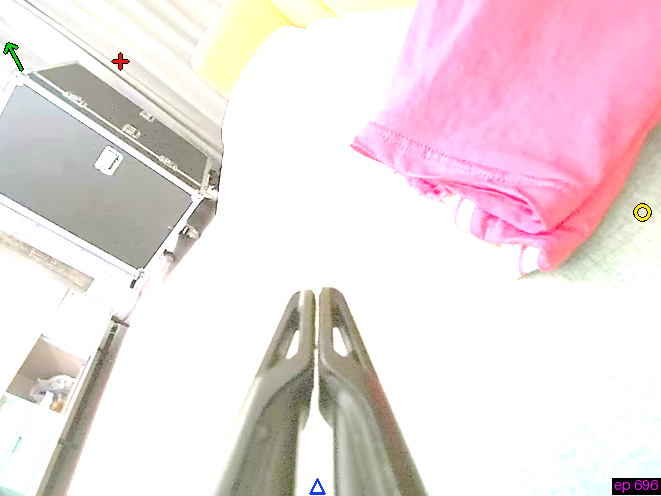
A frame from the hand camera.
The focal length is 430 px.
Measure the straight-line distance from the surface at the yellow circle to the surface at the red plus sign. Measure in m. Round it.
3.7 meters.
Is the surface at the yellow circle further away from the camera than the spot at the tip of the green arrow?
No.
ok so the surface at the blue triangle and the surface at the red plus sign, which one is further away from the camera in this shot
The surface at the red plus sign.
